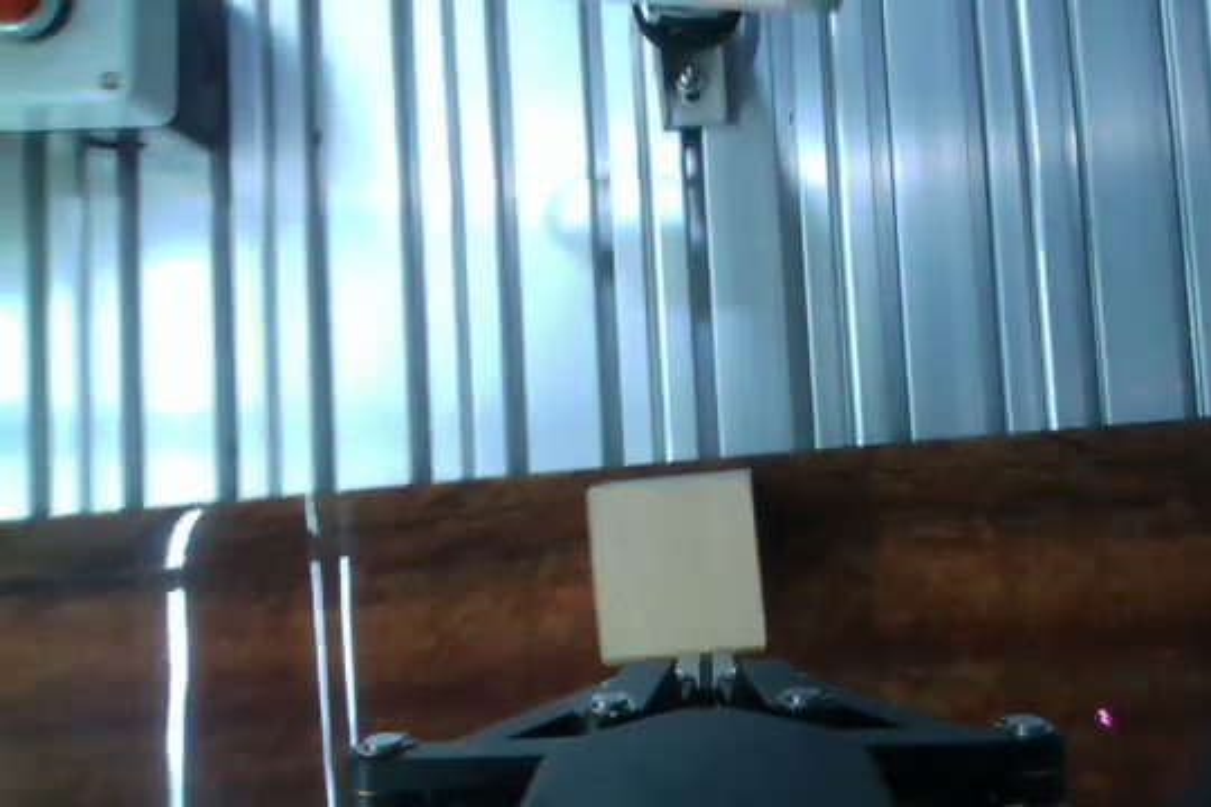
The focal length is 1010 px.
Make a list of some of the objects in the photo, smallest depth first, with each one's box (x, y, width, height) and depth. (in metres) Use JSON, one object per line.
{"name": "light wooden block", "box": [588, 471, 179, 193], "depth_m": 0.353}
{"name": "metal bracket", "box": [657, 45, 74, 85], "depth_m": 0.413}

